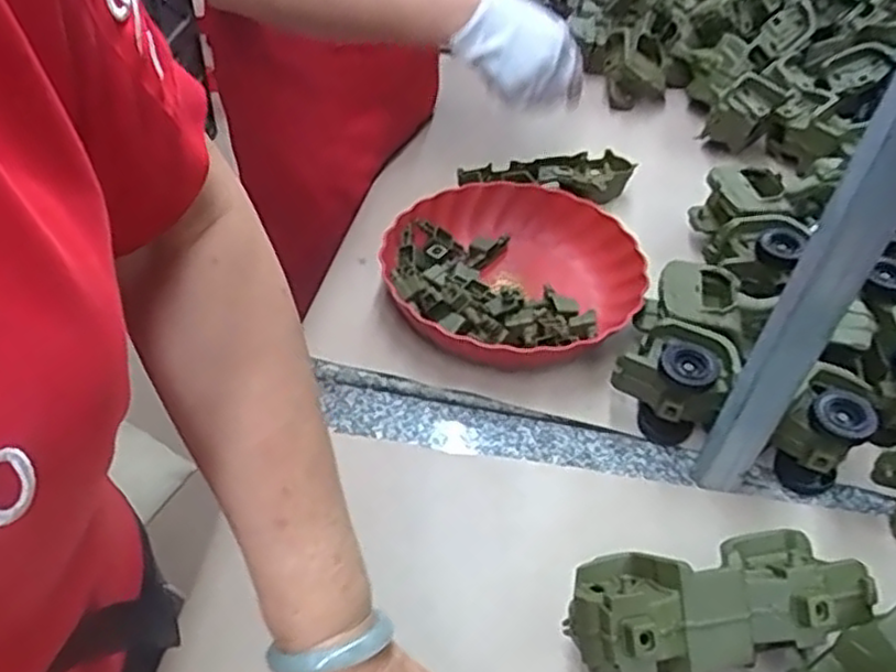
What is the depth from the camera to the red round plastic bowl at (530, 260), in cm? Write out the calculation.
Edge pixels: (380, 272), (648, 272)
True span across the view ≈ 25.8 cm
Span in pixels = 648 - 380 = 268 px
Focal length ≈ 770 px
Depth = focal length × true span / span in pixels = 770 × 25.8 / 268 = 74.1 cm
